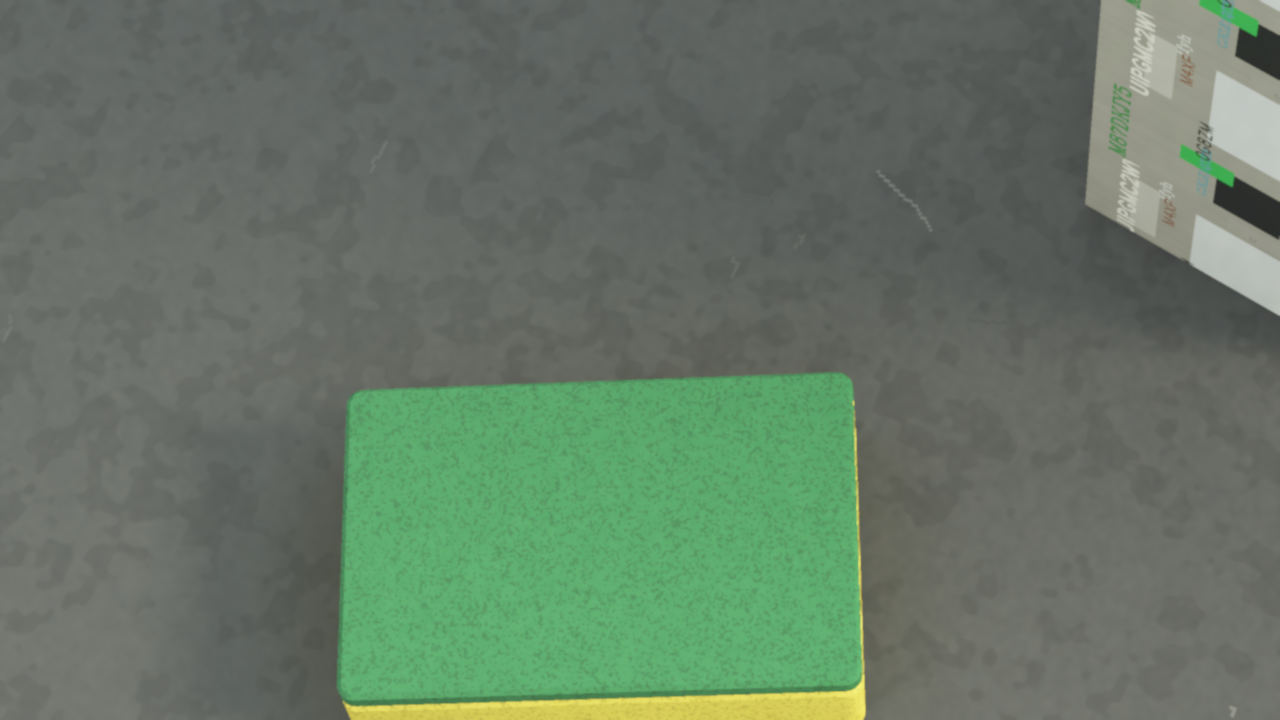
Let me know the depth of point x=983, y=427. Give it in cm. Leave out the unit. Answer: 77.9
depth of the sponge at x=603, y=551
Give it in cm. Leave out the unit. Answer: 74.1
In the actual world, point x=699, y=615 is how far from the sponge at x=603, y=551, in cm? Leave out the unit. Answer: 2.5
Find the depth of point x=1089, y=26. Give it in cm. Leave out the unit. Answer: 82.0
